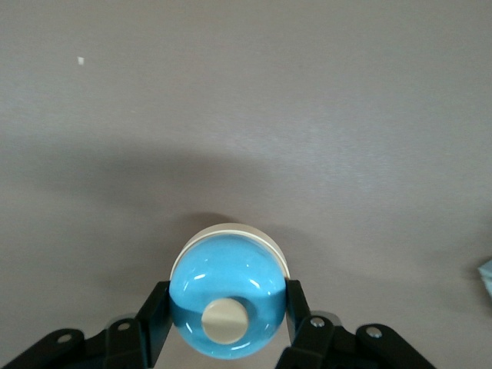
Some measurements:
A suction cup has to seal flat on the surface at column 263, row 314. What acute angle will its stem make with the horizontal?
about 66°
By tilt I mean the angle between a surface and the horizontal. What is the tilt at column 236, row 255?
about 44°
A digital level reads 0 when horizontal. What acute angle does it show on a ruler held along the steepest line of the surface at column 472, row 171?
about 0°
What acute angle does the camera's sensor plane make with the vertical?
about 86°
